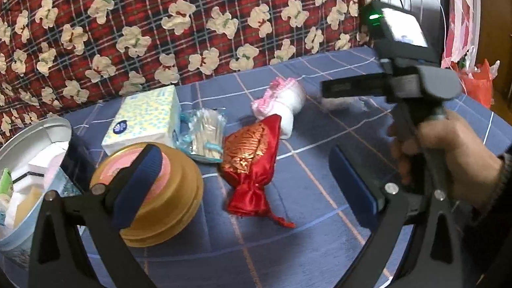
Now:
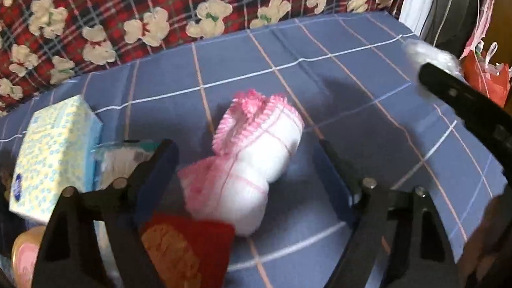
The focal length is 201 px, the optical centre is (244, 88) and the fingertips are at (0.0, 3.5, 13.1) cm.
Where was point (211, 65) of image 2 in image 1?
[248, 82]
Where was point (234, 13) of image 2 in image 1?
[260, 55]
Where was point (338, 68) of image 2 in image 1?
[327, 78]
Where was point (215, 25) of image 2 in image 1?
[247, 62]
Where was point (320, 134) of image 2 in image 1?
[317, 104]
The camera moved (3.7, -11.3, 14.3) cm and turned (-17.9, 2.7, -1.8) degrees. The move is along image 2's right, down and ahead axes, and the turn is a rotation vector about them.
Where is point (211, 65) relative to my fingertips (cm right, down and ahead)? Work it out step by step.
In image 1: (248, 82)
Lens distortion: small
Corrected for the turn = (248, 82) rotated by (17.9, -2.7, 1.8) degrees = (240, 16)
Shift in y = 16 - 65 = -49 px
Pixels from centre = 16 - 88 = -72 px
Depth = (focal length * move down - pixels from centre * move ahead) / shift = (201 * (-11.3) - (-72) * 14.3) / (-49) = (-2271.3 - (-1029.6)) / (-49) = -1241.7 / (-49) = 25.3 cm
Right of the camera ~ -4.3 cm
Down from the camera ~ -3.0 cm
From the fingertips = (right, down, depth) - fingertips = (-4.3, -3.0, 25.3) - (0.0, 3.5, 13.1) = (-4.3, -6.5, 12.2) cm
If I closed now, would that point be between the fingertips? no
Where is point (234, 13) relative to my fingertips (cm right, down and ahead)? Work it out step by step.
In image 1: (260, 55)
Lens distortion: too large to triangulate
Depth ~ 30.5 cm
Right of the camera ~ -1.6 cm
Down from the camera ~ -12.0 cm
From the fingertips = (right, down, depth) - fingertips = (-1.6, -12.0, 30.5) - (0.0, 3.5, 13.1) = (-1.6, -15.5, 17.4) cm
If I closed now, would that point be between the fingertips? no
